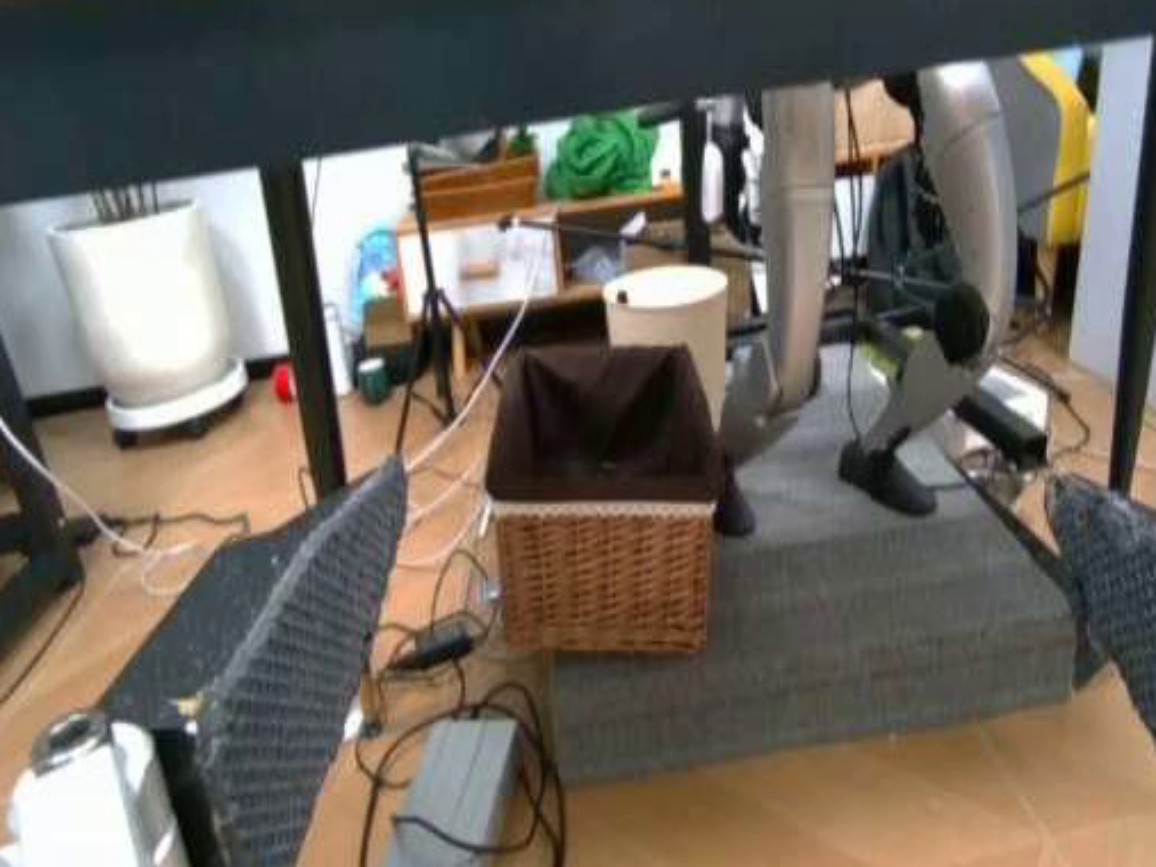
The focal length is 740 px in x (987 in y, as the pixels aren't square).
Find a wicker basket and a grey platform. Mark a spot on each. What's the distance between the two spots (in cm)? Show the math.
Wicker basket: pixel (603, 576), depth ≈ 101.3 cm
Grey platform: pixel (863, 621), depth ≈ 108.0 cm
Difference in the image plane ≈ 38.3 cm
Depth difference = 108.0 - 101.3 = 6.7 cm
Straight-line distance = sqrt(difference in the image plane^2 + depth difference^2) = sqrt(38.3^2 + 6.7^2) = 38.9 cm
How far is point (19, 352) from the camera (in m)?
2.427
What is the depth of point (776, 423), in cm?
113.9
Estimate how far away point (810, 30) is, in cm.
21.8
